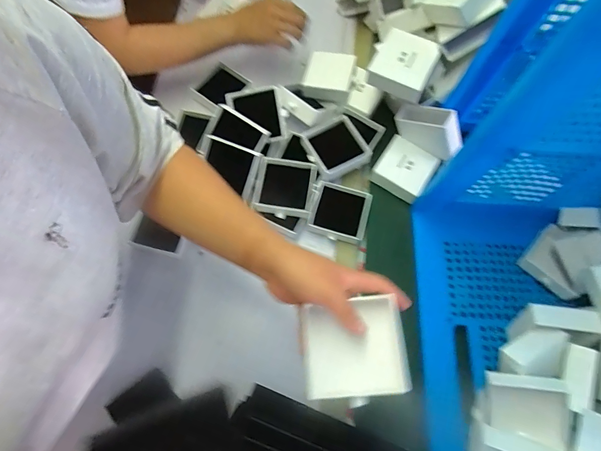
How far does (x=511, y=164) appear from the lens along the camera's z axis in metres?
0.479

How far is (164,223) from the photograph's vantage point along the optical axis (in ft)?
1.364

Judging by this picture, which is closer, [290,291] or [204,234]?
[290,291]

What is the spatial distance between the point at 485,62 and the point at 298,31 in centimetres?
32.2

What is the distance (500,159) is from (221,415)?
533 millimetres

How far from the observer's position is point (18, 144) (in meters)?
0.222

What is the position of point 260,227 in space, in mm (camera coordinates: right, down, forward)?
(-40, 2, 359)

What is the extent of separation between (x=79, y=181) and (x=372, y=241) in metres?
0.545

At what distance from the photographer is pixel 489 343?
1.874 ft

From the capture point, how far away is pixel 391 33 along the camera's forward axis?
617 millimetres

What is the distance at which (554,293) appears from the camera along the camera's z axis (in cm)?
59.4

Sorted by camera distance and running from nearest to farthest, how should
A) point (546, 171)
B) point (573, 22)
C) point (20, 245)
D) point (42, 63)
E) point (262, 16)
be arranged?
point (42, 63) < point (20, 245) < point (573, 22) < point (546, 171) < point (262, 16)

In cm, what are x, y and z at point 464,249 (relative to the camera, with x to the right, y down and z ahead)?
(28.5, 4.2, 62.2)

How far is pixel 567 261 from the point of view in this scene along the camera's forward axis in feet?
1.915

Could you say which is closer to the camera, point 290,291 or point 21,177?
point 21,177

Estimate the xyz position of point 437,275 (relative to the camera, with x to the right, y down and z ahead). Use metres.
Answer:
(0.230, 0.084, 0.603)

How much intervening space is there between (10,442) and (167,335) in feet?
1.004

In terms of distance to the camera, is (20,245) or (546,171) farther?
(546,171)

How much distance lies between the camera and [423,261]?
0.612 metres

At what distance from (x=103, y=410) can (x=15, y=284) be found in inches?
14.11

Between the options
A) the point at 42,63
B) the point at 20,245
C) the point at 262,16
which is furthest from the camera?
the point at 262,16

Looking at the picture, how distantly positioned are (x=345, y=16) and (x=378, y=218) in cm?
48.7

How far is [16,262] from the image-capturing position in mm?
231
